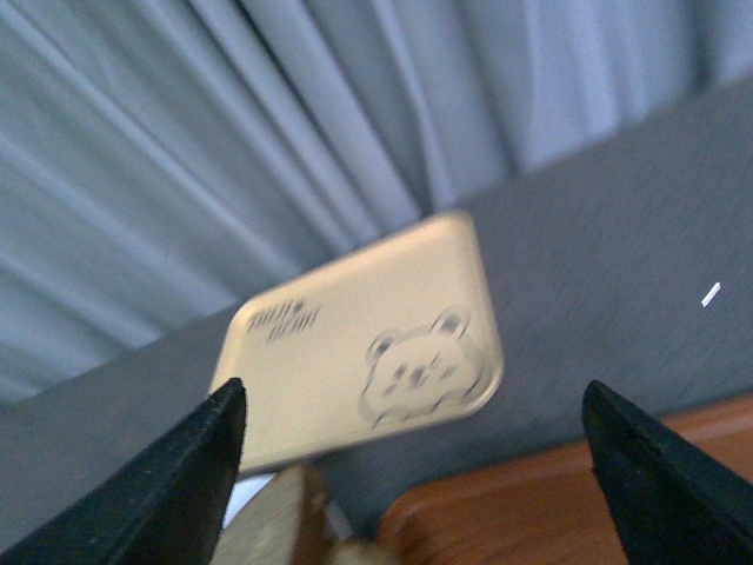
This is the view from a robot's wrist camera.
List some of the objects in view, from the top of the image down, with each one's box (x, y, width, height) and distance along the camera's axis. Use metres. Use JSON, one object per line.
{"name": "gray curtain", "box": [0, 0, 753, 403], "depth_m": 0.476}
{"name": "beige bear tray", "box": [212, 212, 290, 260], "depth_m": 0.438}

